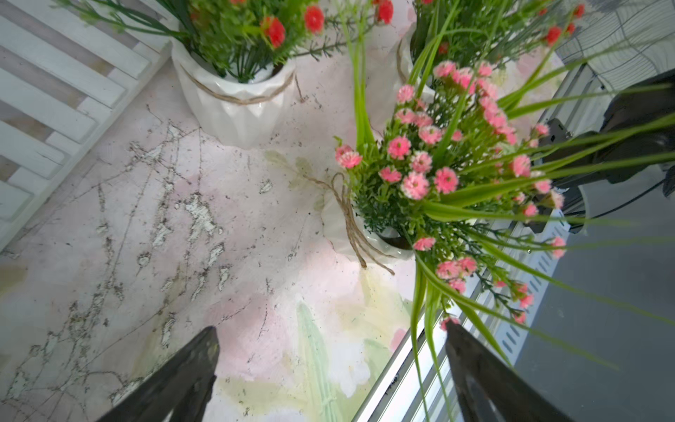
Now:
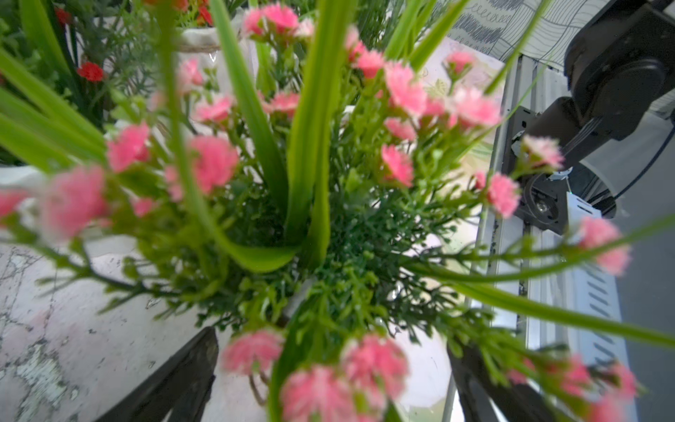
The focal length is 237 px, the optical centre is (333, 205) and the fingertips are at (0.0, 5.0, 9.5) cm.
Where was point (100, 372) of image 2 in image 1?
[234, 223]
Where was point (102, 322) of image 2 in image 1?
[233, 193]
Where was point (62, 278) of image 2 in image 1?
[204, 154]
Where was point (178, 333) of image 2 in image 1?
[278, 216]
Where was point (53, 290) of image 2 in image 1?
[200, 160]
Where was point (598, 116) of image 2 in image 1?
[607, 162]
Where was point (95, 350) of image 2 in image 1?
[230, 209]
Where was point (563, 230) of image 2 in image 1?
[538, 231]
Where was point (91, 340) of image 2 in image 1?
[227, 202]
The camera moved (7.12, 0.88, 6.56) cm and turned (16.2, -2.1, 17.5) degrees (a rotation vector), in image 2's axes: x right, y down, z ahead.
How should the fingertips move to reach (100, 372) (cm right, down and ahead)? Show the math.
In image 1: (234, 223)
Lens distortion: small
Without the rotation = (234, 223) rotated by (-16.2, 2.1, -17.5) degrees = (258, 323)
Parallax in x = 258 − 100 = 158 px
Pixels from centre = 258 − 333 = -75 px
Depth = (focal length × move right − pixels from centre × move ahead) ÷ parallax = (237 × 7.12 − (-75) × 6.56) ÷ 158 = (1687.44 − (-492)) ÷ 158 = 2179.44 ÷ 158 = 13.8 cm
Right of the camera ≈ -13.7 cm
Down from the camera ≈ 9.1 cm
Offset = (right, down, depth) − fingertips = (-13.7, 9.1, 13.8) − (0.0, 5.0, 9.5) = (-13.7, 4.1, 4.3) cm
If I closed now, would that point be between the fingertips? no
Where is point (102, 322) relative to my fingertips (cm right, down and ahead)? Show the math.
In image 1: (233, 193)
Lens distortion: small
Without the rotation = (233, 193) rotated by (-16.2, 2.1, -17.5) degrees = (250, 290)
Parallax in x = 250 − 102 = 148 px
Pixels from centre = 250 − 333 = -83 px
Depth = (focal length × move right − pixels from centre × move ahead) ÷ parallax = (237 × 7.12 − (-83) × 6.56) ÷ 148 = (1687.44 − (-544.48)) ÷ 148 = 2231.92 ÷ 148 = 15.1 cm
Right of the camera ≈ -14.8 cm
Down from the camera ≈ 7.0 cm
Offset = (right, down, depth) − fingertips = (-14.8, 7.0, 15.1) − (0.0, 5.0, 9.5) = (-14.8, 2.0, 5.6) cm
If I closed now, would that point be between the fingertips? no
